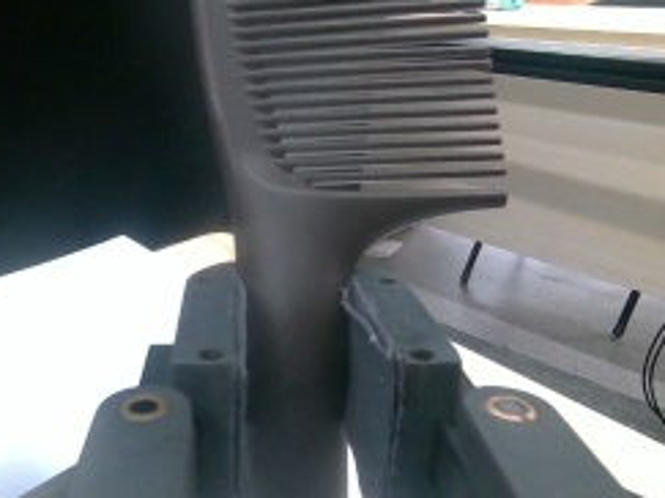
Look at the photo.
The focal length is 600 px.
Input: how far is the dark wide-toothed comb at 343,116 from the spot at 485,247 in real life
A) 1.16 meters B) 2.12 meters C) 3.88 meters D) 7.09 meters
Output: B
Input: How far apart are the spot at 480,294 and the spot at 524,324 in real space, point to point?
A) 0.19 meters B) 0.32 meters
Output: A
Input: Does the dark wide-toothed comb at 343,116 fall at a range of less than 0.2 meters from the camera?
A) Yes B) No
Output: A
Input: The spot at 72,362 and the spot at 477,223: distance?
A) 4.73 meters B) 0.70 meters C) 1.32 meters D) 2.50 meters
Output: C
